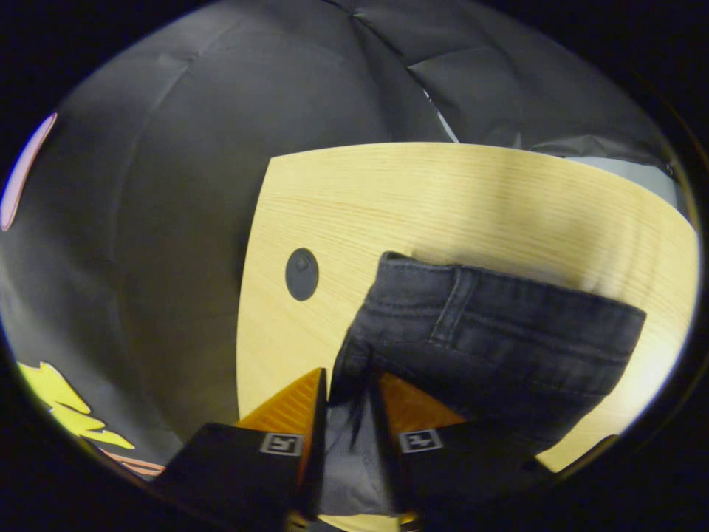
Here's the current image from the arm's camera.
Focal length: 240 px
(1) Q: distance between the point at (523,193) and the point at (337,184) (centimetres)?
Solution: About 15.7 centimetres, straight-line.
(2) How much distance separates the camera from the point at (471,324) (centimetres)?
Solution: About 11.6 centimetres.
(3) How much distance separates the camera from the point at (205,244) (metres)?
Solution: I'd estimate 0.243 metres.
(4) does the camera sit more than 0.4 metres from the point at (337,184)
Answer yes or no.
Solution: No.
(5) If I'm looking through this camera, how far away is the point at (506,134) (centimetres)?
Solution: That's 55.2 centimetres.
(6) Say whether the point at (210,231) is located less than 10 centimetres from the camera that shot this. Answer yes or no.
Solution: No.
